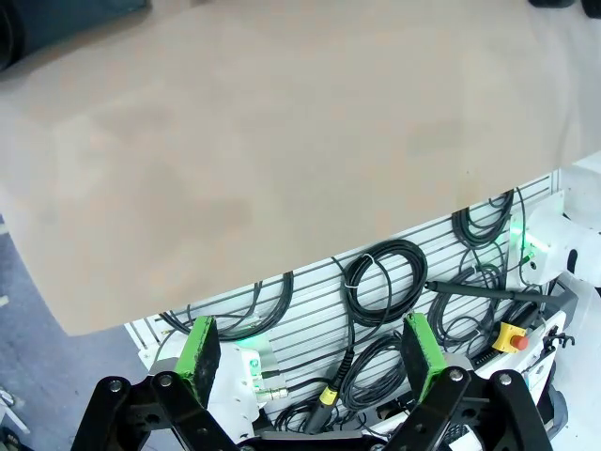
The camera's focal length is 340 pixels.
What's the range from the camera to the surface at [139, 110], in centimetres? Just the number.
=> 30.8
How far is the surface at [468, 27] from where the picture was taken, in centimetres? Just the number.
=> 36.0
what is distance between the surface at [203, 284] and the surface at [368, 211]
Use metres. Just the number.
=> 0.220
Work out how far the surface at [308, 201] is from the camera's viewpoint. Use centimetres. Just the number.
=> 39.0
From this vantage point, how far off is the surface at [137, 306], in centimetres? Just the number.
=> 38.1
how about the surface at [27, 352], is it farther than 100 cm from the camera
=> yes
